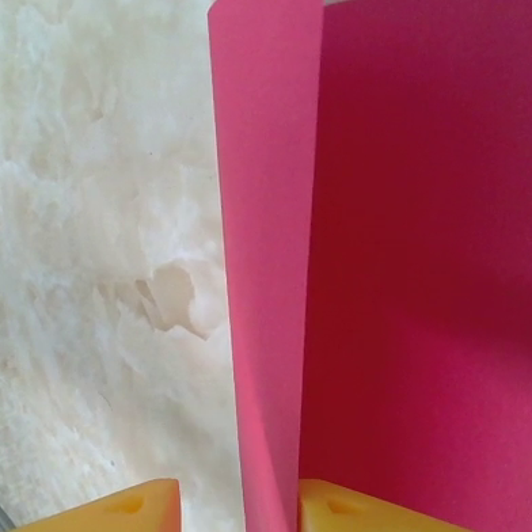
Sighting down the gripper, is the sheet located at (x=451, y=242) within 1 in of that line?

No.

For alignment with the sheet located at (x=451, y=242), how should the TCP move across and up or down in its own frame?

Right 4.3 cm / up 3.7 cm.

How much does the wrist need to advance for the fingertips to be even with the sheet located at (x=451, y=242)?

3.2 cm.

